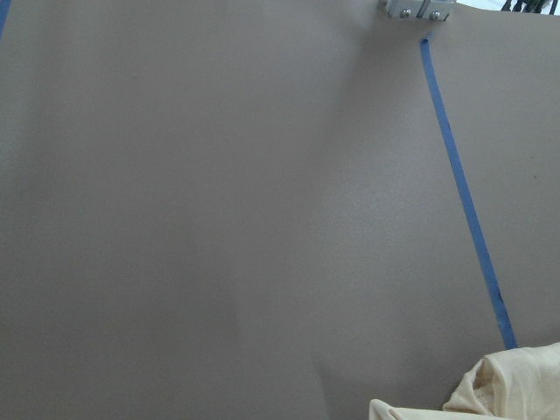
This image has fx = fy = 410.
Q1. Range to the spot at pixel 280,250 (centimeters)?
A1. 30.4 cm, roughly.

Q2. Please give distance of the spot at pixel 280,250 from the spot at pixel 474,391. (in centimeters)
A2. I'd say 16.1 cm.

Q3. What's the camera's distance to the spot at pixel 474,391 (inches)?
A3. About 10.5 in from the camera.

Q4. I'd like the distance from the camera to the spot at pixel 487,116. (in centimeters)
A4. It's about 38.7 cm away.

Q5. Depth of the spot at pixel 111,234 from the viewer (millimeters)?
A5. 293 mm.

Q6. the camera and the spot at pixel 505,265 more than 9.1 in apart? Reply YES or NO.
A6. YES

